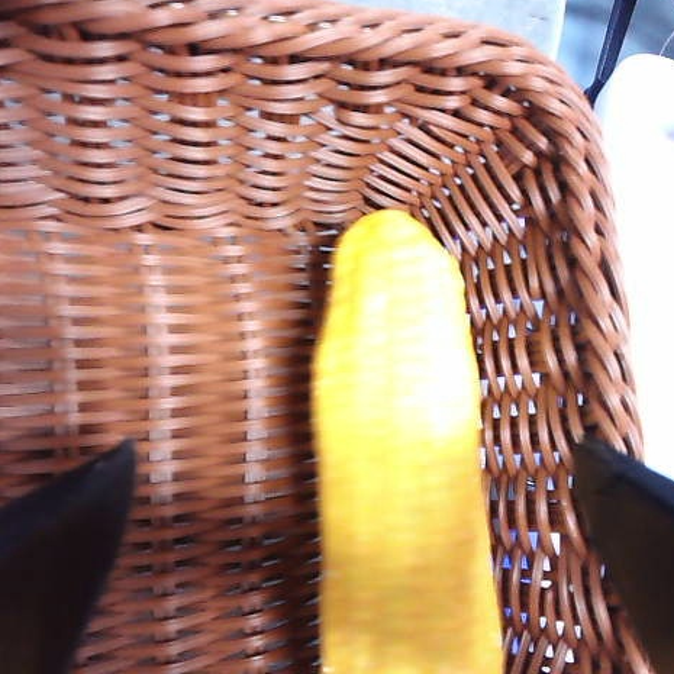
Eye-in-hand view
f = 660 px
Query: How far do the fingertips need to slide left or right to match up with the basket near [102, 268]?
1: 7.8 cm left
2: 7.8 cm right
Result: 1
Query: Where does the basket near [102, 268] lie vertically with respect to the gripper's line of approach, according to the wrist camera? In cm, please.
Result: 1.8 cm up
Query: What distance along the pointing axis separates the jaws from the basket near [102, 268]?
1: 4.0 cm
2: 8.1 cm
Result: 2
